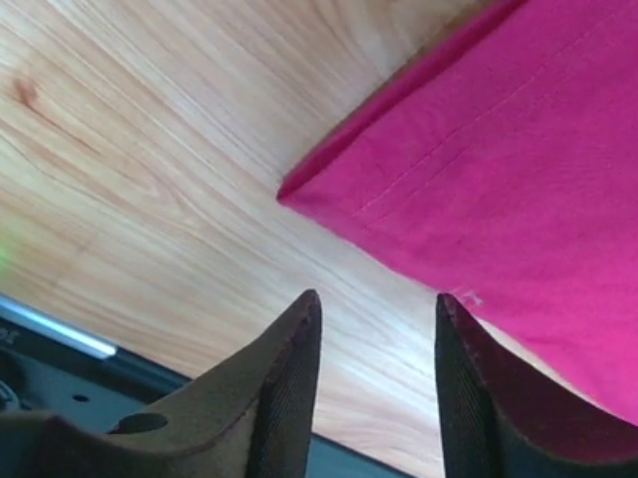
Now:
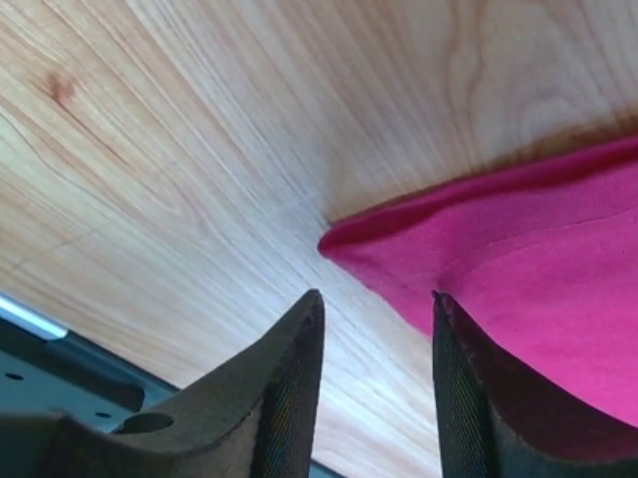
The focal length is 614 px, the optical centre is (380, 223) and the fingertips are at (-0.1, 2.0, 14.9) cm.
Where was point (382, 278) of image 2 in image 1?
[341, 218]
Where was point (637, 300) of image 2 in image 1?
[597, 194]
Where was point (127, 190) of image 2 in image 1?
[109, 181]
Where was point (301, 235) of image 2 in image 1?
[261, 191]
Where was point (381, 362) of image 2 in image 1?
[396, 327]
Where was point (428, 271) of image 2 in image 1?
[375, 198]
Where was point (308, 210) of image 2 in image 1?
[256, 163]
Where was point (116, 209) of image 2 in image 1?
[107, 202]
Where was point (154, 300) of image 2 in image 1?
[172, 296]
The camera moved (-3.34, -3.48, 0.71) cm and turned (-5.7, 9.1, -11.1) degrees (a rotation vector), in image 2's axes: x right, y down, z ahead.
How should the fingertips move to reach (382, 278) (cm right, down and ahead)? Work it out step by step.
Match in image 1: (341, 218)
Lens distortion: small
Corrected for the turn = (341, 218) rotated by (5.7, -9.1, 11.1) degrees = (249, 139)
Disparity in y = 139 - 278 = -139 px
Pixels from centre = 139 - 223 = -84 px
Depth = (focal length · move down - pixels from centre · move ahead) / disparity = (614 · (-3.48) - (-84) · 0.71) / (-139) = (-2136.72 - (-59.64)) / (-139) = -2077.08 / (-139) = 14.9 cm
Right of the camera = (x - centre x) · depth / focal length = (382 - 380) · 14.9 / 614 = 0.0 cm
Down from the camera = (y - centre y) · depth / focal length = (278 - 223) · 14.9 / 614 = 1.3 cm
From the fingertips = (right, down, depth) - fingertips = (0.0, 1.3, 14.9) - (-0.1, 2.0, 14.9) = (0.1, -0.7, 0.0) cm
Between the fingers? maybe
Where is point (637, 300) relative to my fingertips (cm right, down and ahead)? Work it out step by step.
Match in image 1: (597, 194)
Lens distortion: small
Corrected for the turn = (597, 194) rotated by (5.7, -9.1, 11.1) degrees = (501, 167)
Disparity in x = 501 - 637 = -136 px
Pixels from centre = 501 - 380 = 121 px
Depth = (focal length · move right - pixels from centre · move ahead) / disparity = (614 · (-3.34) - 121 · 0.71) / (-136) = (-2050.76 - 85.91) / (-136) = -2136.67 / (-136) = 15.7 cm
Right of the camera = (x - centre x) · depth / focal length = (637 - 380) · 15.7 / 614 = 6.6 cm
Down from the camera = (y - centre y) · depth / focal length = (300 - 223) · 15.7 / 614 = 2.0 cm
From the fingertips = (right, down, depth) - fingertips = (6.6, 2.0, 15.7) - (-0.1, 2.0, 14.9) = (6.7, 0.0, 0.8) cm
Between the fingers? no
